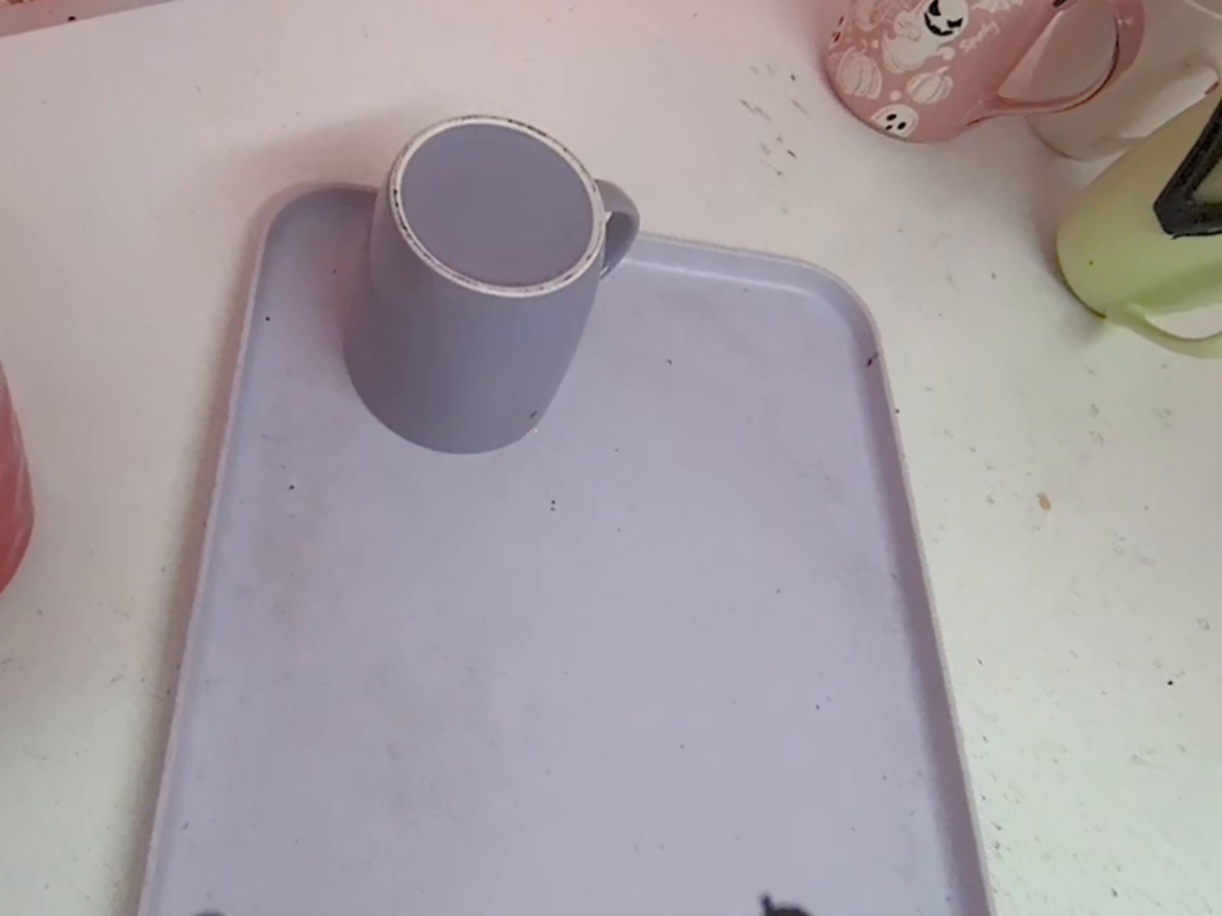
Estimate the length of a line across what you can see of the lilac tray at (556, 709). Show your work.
Real size ~ 28.0 cm
Opposite edges: (153, 834), (945, 683)
Size in pixels = sqrt((945 - 153)**2 + (834 - 683)**2) = 806 px
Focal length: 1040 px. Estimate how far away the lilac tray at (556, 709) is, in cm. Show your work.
Depth = focal length * real size / size in pixels = 1040 * 28.0 / 806 = 36.1 cm
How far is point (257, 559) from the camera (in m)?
0.358
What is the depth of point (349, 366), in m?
0.398
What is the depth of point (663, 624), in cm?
37.9
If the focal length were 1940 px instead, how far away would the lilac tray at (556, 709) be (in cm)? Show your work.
Depth = focal length * real size / size in pixels = 1940 * 28.0 / 806 = 67.4 cm
